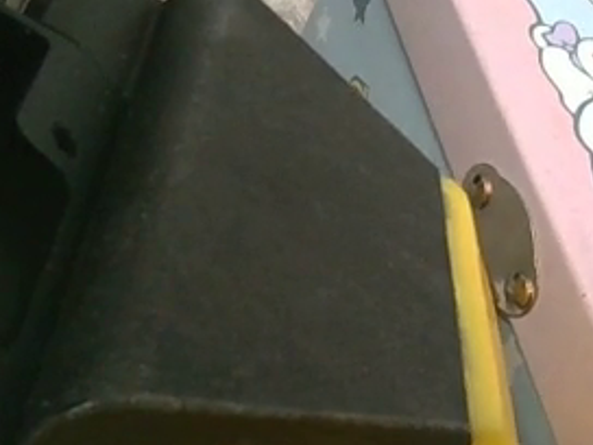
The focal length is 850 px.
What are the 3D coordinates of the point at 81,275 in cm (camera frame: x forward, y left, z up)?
(6.3, 1.6, -0.4)

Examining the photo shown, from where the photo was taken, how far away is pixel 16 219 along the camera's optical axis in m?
0.07

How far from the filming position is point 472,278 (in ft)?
0.28

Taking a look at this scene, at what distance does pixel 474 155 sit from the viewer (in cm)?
11.0

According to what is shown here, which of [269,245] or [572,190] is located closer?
[269,245]

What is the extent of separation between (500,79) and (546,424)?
43mm

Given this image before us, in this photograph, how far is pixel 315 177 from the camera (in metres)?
0.08

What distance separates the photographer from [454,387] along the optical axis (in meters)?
0.07

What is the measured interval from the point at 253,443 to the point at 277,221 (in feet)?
0.06

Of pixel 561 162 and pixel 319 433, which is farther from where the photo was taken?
pixel 561 162

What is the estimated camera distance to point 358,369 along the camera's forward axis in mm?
67

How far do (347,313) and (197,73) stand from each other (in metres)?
0.03

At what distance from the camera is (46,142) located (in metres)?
0.07

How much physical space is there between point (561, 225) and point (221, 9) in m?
0.04

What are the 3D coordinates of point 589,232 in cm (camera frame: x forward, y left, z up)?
(9.7, -3.4, -0.1)

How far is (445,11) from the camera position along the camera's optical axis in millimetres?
119

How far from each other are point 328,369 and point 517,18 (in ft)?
0.23

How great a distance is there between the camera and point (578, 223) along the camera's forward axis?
0.10 m

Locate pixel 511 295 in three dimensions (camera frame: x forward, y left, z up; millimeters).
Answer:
(103, -26, -9)

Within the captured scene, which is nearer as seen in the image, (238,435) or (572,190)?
(238,435)

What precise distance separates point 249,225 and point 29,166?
0.70 inches
